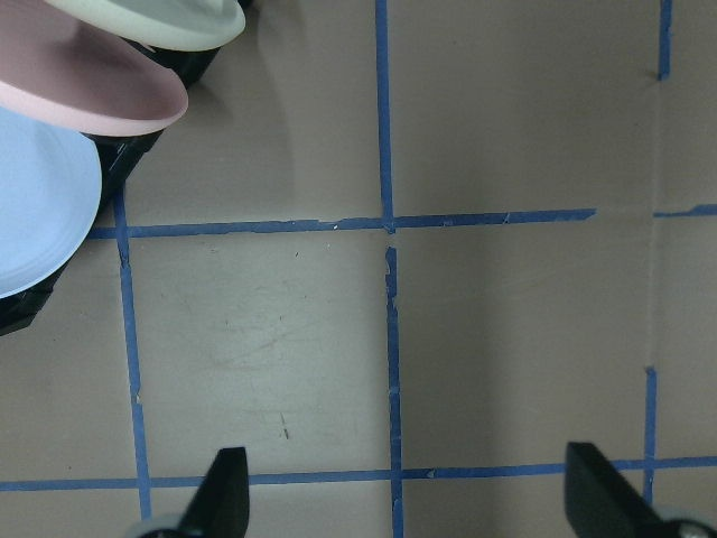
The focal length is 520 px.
est. distance the point at (303, 442) to the tape lines at (383, 224) = 0.218 metres
the point at (677, 432) depth estimate = 0.490 metres
point-to-point distance the point at (8, 373)–the point at (677, 432) = 0.630 metres
3D distance between the point at (562, 401) and the point at (359, 198) = 0.268 metres
the point at (602, 39) / the point at (331, 300) distance = 0.327 metres
distance from camera to the point at (562, 401) = 0.486 metres
